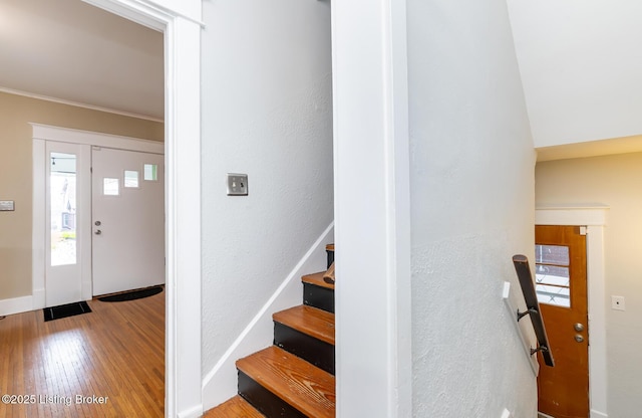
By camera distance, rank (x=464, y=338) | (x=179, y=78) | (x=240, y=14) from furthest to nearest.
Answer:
(x=240, y=14) → (x=179, y=78) → (x=464, y=338)

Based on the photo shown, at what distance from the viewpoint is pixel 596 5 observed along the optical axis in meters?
1.43

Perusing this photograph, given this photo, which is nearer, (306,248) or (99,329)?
(306,248)

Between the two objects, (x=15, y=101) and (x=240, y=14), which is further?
(x=15, y=101)

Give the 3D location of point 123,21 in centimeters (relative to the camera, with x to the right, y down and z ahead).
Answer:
(-138, -131, 205)

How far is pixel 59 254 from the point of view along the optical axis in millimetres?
3477

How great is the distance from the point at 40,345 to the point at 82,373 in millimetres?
835

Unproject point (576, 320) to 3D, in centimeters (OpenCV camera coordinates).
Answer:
(248, 108, 286)

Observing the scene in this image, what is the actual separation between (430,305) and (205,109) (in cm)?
122

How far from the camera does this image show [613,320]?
8.69ft

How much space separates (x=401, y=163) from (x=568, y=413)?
3.85 m

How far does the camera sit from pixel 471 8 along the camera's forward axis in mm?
1109

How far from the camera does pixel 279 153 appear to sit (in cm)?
165

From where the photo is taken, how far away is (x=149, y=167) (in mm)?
4148

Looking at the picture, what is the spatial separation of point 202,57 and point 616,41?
202 centimetres

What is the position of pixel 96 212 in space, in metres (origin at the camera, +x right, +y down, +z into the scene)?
(-2.81, 0.04, 3.70)

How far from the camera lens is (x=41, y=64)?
2.63 m

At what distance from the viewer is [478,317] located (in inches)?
45.0

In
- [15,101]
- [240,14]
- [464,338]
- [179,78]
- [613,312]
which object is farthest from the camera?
[15,101]

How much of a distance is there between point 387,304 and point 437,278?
271mm

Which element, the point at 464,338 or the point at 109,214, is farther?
the point at 109,214

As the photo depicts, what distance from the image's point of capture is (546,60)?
1.68m

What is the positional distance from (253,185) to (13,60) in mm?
2789
